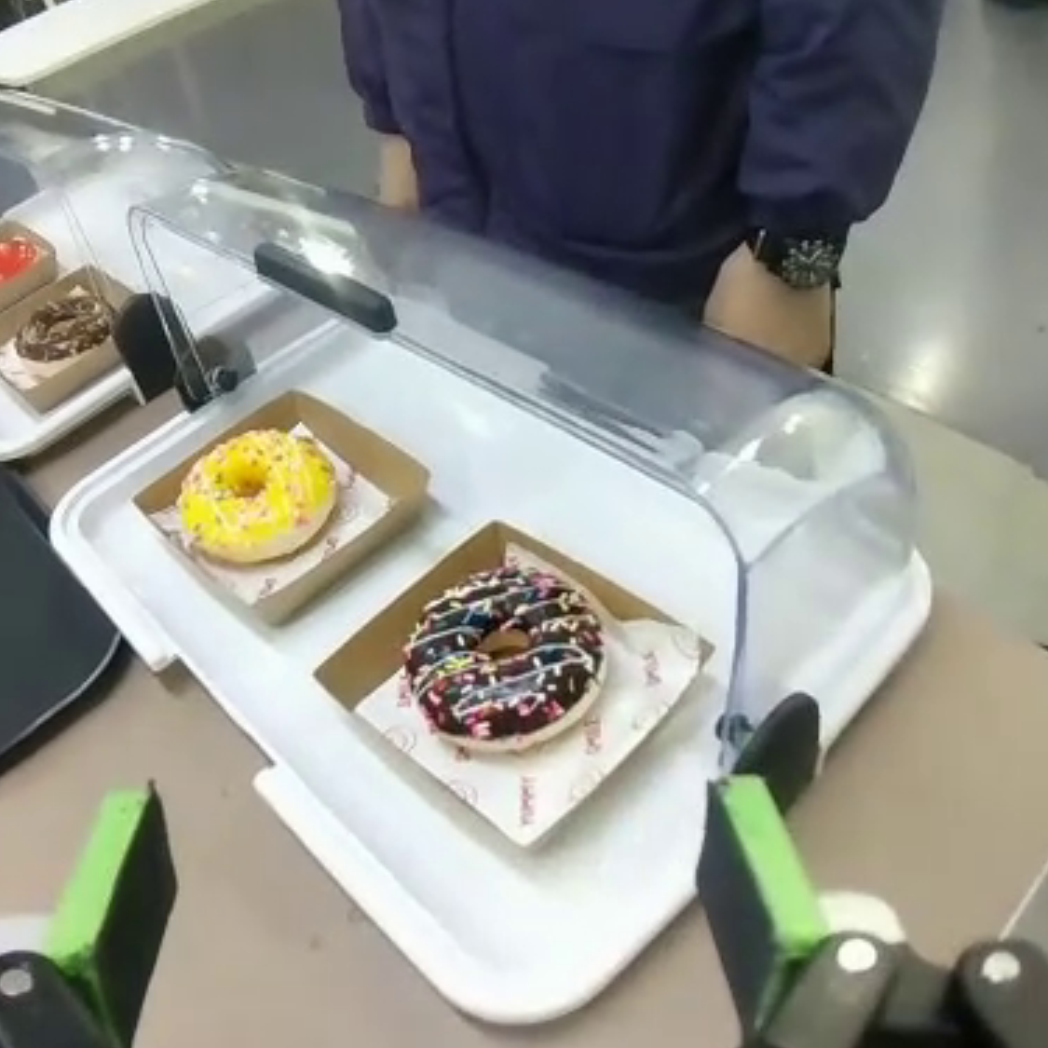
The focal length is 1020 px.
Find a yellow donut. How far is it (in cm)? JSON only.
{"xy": [261, 493], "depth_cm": 58.8}
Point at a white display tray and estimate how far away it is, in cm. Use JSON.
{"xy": [515, 932], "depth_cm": 38.8}
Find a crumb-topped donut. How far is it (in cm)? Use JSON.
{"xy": [74, 325], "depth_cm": 77.9}
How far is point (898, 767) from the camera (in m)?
0.382
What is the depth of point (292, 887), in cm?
44.5
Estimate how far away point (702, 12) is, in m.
0.531
